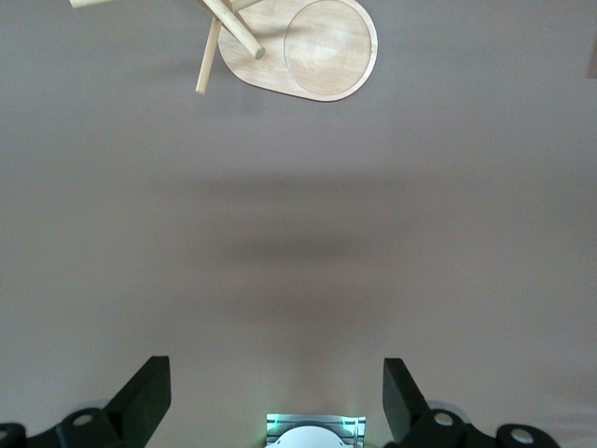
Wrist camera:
Estimate how far from the lens the spot at (317, 328) is. Answer in a sentence.
It's 635 millimeters away.
What's the depth of the spot at (558, 338) in this frame? Tell me briefly.
634 millimeters.
I'd like the distance from the camera to the spot at (555, 126). Tell me briefly.
Estimated at 517 millimeters.
How far from the camera would you say the spot at (15, 89) is? Tell me briefly.
512 millimeters from the camera.
How much is the distance from the spot at (348, 326) to the spot at (205, 305)? Tell me briefly.
251 millimeters
Quick one: depth of the spot at (177, 241)? Answer in a sentence.
The depth is 585 millimeters.
